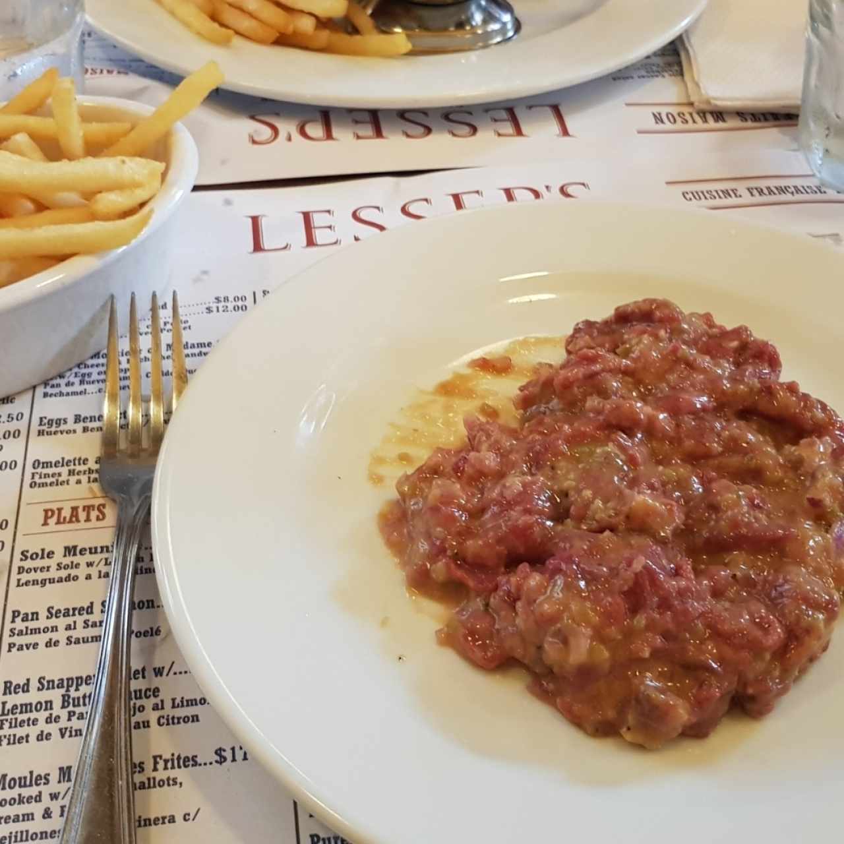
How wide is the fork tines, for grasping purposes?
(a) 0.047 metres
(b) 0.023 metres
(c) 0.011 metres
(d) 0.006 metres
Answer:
(b) 0.023 metres
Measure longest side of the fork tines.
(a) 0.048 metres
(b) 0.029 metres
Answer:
(a) 0.048 metres
